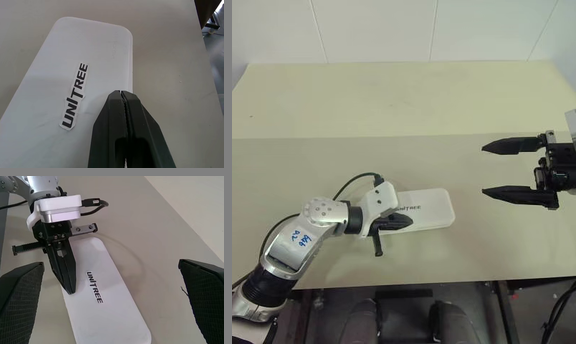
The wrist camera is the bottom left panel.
Input: Give the depth of the logo at <94, 287> relative to the camera. Reply in plain English.
Output: Seen from the camera, the logo at <94, 287> lies at a depth of 311 mm.
Input: I'd like the distance from the camera to the spot at pixel <38, 234>. Reply in plain English.
Output: The spot at pixel <38, 234> is at a depth of 267 mm.
Input: What is the distance between the spot at pixel <101, 300> and the logo at <94, 287>, measured point to point? Reply in plain English.
Output: In the real scene, the spot at pixel <101, 300> and the logo at <94, 287> are separated by 25 mm, point to point.
